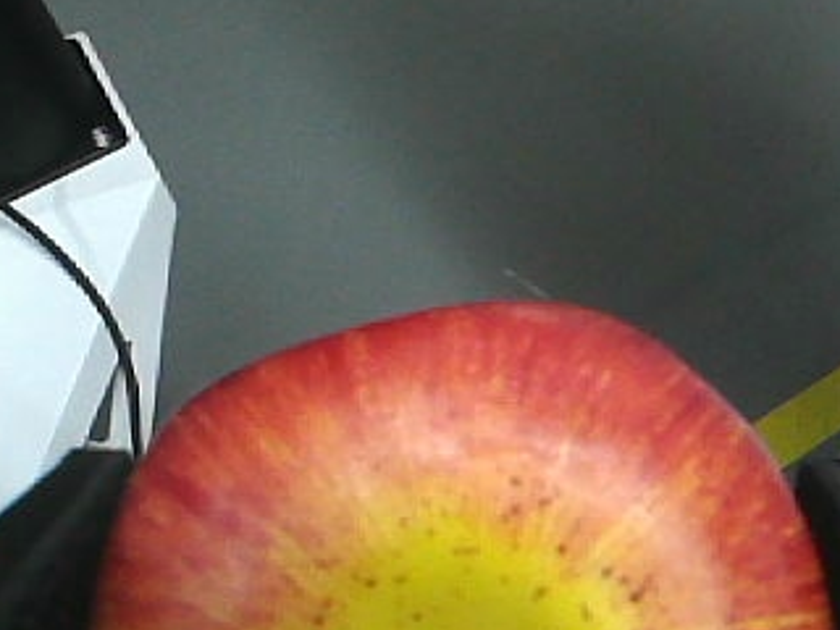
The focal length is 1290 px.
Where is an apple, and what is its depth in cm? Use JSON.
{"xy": [465, 618], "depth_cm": 9.2}
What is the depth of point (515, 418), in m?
0.099
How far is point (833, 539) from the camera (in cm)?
10.0
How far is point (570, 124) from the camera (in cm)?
161.9
